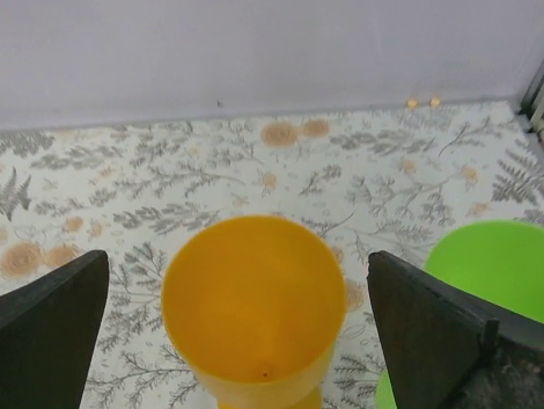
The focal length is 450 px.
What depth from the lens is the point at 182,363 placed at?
1.144 feet

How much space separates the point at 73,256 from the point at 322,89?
32.4 cm

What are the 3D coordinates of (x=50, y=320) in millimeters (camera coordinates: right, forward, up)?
(-52, 102, -27)

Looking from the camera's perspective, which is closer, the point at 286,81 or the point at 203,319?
the point at 203,319

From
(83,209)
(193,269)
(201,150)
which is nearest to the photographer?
(193,269)

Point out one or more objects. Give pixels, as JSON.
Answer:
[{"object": "green glass", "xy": [519, 271]}, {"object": "orange glass", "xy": [255, 306]}]

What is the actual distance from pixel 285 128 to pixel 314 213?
123 mm

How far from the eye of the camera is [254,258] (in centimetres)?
23.8

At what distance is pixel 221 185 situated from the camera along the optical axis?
45.9cm

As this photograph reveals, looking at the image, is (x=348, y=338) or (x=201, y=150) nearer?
(x=348, y=338)

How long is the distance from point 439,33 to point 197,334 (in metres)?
0.403

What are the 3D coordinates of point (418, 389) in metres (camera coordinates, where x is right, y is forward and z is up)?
(0.035, 0.111, -0.045)

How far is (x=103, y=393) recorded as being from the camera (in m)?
0.335

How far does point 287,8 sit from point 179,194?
21.2 cm

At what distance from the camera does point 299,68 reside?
50.3 centimetres

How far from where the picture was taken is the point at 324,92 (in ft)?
1.736

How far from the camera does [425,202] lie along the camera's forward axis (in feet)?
1.433

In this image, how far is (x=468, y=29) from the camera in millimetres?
474
